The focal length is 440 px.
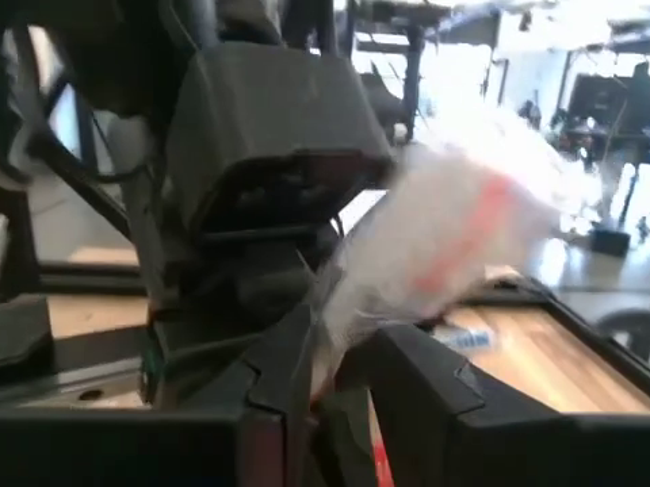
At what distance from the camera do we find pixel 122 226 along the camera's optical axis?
1.775 feet

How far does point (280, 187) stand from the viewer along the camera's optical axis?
12.2 centimetres

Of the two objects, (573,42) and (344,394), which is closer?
(344,394)

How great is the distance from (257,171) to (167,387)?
0.060m

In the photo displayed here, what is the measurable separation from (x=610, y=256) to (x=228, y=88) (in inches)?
163.11

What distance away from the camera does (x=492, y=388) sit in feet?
0.217

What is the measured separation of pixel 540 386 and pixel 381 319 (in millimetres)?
438

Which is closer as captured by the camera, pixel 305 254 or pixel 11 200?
pixel 305 254

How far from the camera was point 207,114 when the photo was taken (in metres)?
0.113

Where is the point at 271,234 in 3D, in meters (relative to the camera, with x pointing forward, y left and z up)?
(0.145, 0.018, 0.003)

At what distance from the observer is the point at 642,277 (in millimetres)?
3158

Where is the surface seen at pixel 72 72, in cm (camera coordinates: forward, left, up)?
(14.5, 8.6, 5.8)

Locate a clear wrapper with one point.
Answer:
(452, 237)

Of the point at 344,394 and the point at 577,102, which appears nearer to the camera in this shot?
the point at 344,394

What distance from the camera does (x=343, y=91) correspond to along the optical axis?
0.121 meters

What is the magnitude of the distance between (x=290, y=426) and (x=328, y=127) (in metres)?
0.076

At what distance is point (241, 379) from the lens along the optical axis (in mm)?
66

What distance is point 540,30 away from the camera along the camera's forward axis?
4295 mm
